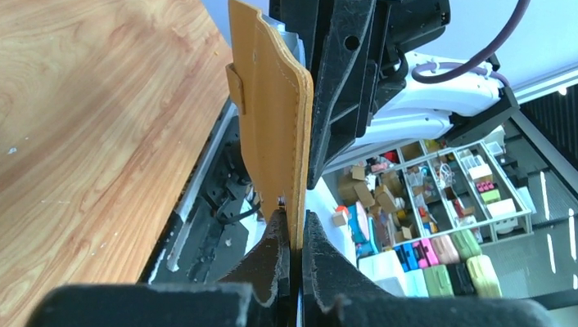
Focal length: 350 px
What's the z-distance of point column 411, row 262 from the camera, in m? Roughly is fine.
4.00 m

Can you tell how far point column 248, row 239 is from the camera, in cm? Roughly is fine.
49 cm

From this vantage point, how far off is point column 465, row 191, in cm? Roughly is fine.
443 cm

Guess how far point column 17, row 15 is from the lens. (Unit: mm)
296 mm

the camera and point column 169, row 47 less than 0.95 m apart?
Yes

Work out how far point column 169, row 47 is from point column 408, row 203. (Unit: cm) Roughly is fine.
458 cm

